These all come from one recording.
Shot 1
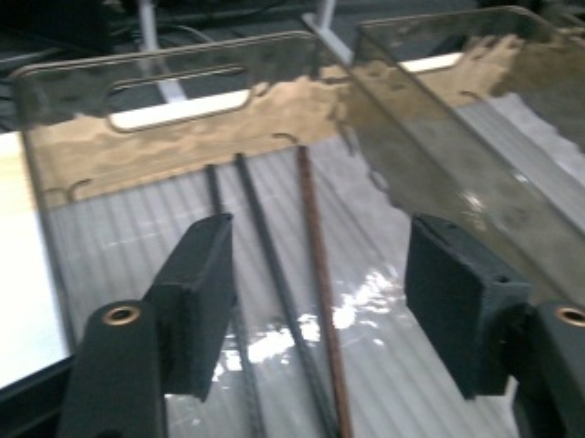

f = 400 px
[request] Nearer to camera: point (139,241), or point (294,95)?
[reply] point (139,241)
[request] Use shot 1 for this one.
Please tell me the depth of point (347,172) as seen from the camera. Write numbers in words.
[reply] twenty-four centimetres
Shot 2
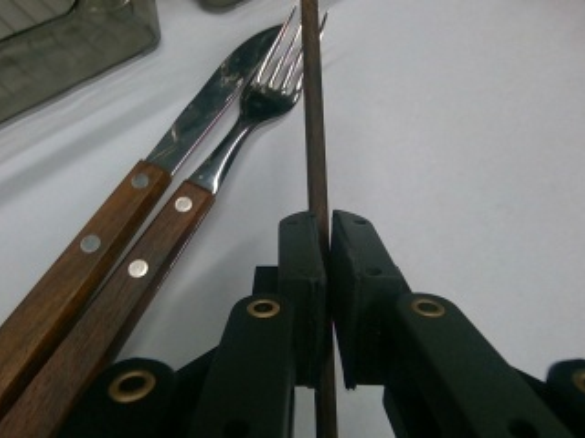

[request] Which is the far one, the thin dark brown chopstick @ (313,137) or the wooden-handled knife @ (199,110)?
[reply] the wooden-handled knife
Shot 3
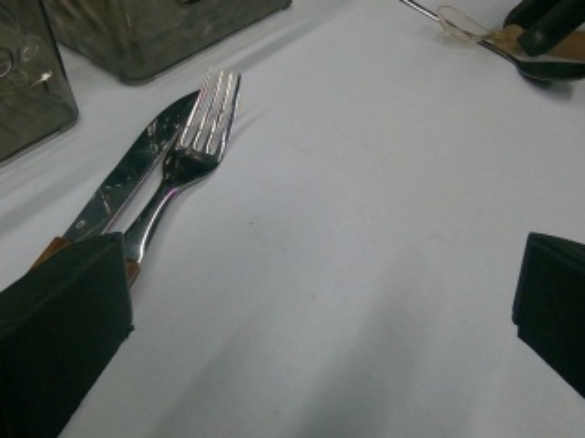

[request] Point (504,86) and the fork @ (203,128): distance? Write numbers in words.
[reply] twenty centimetres
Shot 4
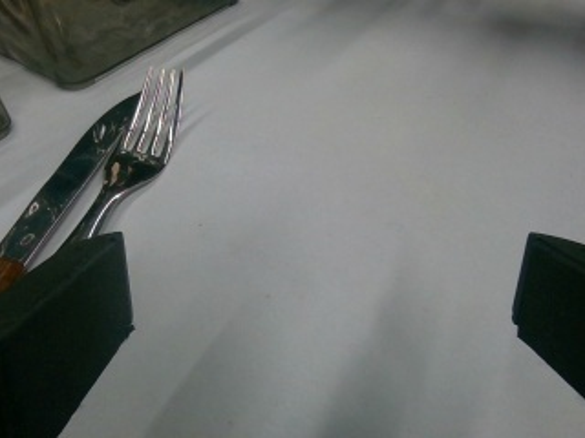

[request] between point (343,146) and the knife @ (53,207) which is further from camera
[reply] point (343,146)
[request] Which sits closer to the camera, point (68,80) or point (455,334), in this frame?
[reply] point (455,334)
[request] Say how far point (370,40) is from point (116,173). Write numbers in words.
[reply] twenty centimetres
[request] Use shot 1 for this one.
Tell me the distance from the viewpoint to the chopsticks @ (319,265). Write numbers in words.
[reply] twenty-two centimetres
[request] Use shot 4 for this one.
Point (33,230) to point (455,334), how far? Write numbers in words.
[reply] sixteen centimetres
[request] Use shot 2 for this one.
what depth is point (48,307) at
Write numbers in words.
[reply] twelve centimetres
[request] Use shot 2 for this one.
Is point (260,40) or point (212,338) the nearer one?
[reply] point (212,338)
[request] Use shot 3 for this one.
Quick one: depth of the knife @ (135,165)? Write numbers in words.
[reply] seventeen centimetres
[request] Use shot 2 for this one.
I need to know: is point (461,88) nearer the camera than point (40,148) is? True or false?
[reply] false
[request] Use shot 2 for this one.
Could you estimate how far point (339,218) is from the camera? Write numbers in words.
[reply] ten centimetres
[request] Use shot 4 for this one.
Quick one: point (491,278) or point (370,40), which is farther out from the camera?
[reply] point (370,40)
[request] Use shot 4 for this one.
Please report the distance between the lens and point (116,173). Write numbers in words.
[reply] sixteen centimetres
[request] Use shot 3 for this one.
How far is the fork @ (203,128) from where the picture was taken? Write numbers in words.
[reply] nineteen centimetres
